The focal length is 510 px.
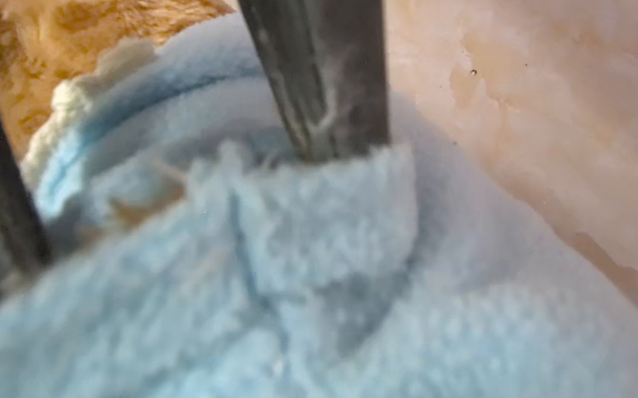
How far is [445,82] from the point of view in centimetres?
27.7

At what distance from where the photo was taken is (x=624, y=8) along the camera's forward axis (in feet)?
0.867

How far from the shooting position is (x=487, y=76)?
0.887ft

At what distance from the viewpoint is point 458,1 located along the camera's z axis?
0.981 feet

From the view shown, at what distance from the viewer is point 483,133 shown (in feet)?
0.843

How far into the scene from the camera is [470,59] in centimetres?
27.7

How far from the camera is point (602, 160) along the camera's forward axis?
0.235 metres

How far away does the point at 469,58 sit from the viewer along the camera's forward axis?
10.96 inches
